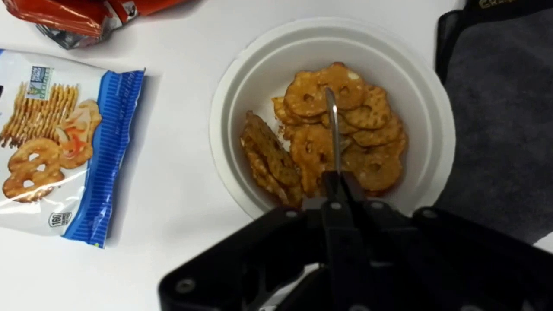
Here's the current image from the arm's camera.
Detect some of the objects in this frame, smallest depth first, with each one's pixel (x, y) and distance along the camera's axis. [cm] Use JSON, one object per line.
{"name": "white bowl", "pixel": [264, 71], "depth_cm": 22.2}
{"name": "blue white snack bag", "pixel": [65, 124], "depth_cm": 23.1}
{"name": "black cloth", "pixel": [494, 63], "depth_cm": 26.6}

